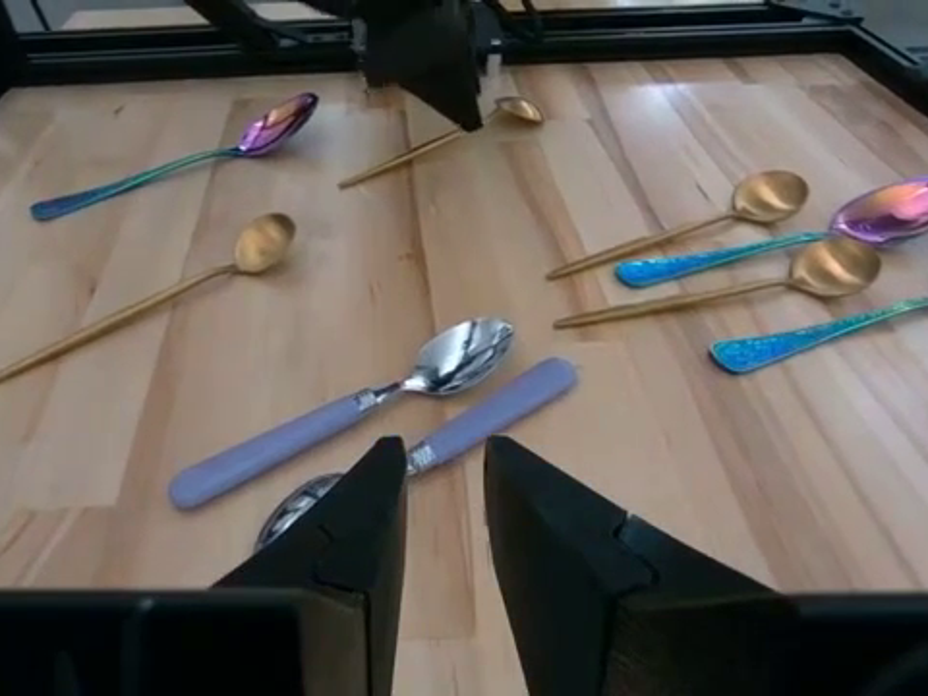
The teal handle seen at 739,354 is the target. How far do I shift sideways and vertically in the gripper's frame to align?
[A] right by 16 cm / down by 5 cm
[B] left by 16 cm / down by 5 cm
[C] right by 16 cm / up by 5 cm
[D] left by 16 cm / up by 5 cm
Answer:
[A] right by 16 cm / down by 5 cm
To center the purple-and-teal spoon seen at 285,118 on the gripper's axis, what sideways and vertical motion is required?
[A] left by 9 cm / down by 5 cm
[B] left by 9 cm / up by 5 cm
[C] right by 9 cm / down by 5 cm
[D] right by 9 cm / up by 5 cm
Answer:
[B] left by 9 cm / up by 5 cm
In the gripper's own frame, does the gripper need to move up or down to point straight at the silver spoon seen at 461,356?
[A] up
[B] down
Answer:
[B] down
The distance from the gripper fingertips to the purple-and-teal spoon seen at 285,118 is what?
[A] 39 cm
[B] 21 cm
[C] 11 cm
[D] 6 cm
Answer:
[A] 39 cm
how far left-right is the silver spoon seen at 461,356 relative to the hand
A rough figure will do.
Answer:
Right by 2 cm.
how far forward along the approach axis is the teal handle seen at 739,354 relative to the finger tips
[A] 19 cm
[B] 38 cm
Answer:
[A] 19 cm
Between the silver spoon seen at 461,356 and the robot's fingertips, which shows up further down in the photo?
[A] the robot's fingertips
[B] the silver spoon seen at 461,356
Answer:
[A] the robot's fingertips
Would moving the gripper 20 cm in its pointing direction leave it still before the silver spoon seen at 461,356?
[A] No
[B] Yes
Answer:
[A] No
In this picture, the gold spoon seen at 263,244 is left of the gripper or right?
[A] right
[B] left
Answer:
[B] left
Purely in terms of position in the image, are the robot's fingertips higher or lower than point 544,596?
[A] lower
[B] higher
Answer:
[B] higher
